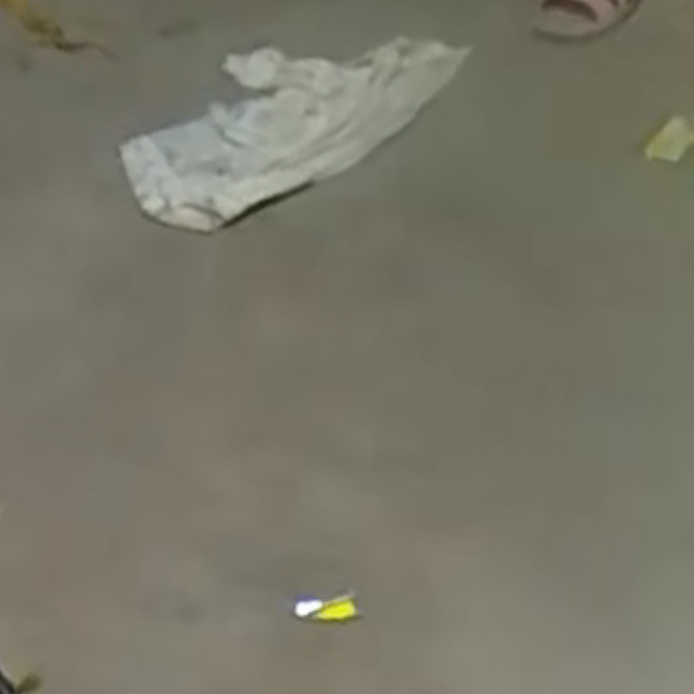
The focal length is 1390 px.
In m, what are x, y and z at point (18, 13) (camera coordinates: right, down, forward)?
(-0.367, -0.372, 1.548)

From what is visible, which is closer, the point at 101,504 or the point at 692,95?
the point at 101,504

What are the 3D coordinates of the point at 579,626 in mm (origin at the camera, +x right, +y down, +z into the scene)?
(149, 178, 899)

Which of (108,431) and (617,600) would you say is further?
(108,431)

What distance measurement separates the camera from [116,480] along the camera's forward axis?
1.040 m

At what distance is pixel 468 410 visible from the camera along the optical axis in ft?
3.456

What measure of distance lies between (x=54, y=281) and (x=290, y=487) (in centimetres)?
34.3

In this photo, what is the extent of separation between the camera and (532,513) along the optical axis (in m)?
0.995

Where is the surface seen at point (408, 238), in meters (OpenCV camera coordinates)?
(0.051, -0.091, 1.167)

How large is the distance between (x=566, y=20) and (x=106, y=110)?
0.483 m

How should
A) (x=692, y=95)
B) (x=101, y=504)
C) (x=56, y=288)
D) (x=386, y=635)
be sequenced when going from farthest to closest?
(x=692, y=95), (x=56, y=288), (x=101, y=504), (x=386, y=635)

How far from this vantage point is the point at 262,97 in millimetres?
1294

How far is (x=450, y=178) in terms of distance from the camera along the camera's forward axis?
48.29 inches

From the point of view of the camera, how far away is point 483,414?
1052mm

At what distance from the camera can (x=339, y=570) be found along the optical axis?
95.0cm

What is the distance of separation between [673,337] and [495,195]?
0.217m

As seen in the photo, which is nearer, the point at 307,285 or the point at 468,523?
the point at 468,523

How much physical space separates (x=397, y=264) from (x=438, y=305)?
57 millimetres

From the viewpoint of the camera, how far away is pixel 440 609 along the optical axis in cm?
92.1

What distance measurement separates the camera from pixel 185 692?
0.907m

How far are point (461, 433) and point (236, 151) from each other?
40.2 centimetres

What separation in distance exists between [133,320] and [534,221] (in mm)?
347

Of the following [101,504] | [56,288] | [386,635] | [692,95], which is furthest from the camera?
[692,95]
